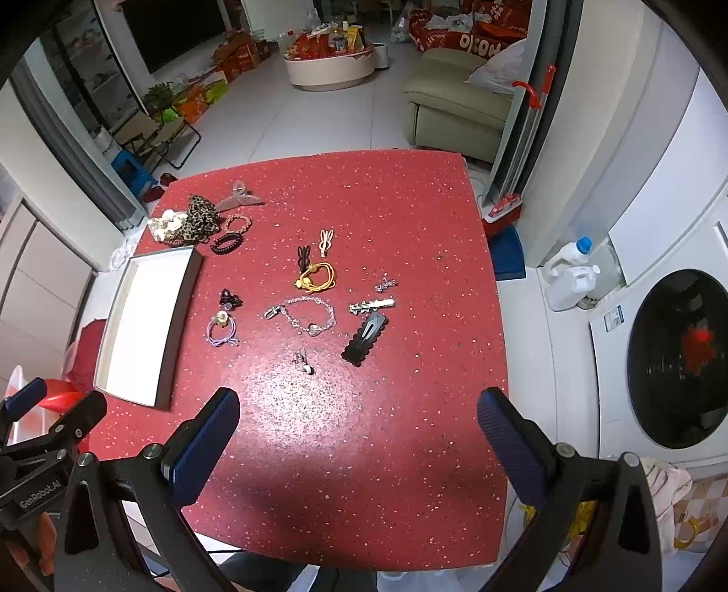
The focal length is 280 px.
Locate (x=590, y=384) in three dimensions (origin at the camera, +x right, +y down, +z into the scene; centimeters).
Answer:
(91.4, 33.9, 81.4)

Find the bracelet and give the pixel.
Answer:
(308, 314)

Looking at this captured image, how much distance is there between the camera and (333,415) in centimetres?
33.9

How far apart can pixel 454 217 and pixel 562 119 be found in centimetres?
65.1

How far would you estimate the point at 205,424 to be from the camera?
0.08 meters

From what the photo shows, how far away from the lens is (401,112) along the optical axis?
5.417 ft

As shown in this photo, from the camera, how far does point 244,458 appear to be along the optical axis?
1.028 feet

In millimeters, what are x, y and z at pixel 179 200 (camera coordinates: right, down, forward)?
(-458, -245, 565)

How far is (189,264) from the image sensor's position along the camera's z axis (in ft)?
1.40

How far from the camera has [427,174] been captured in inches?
20.73

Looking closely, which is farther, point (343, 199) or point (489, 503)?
point (343, 199)

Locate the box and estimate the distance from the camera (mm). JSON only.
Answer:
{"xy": [145, 328], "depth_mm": 409}

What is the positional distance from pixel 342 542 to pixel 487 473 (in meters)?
0.21

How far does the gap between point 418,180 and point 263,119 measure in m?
1.91

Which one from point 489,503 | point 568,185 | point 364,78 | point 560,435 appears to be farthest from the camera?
point 364,78

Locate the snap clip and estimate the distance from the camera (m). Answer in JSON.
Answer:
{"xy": [367, 339], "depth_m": 0.377}

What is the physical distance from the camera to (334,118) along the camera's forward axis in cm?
166.1

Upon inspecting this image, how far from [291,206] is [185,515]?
0.58m

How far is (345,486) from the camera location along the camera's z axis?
0.30 m

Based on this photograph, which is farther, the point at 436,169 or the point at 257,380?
the point at 436,169
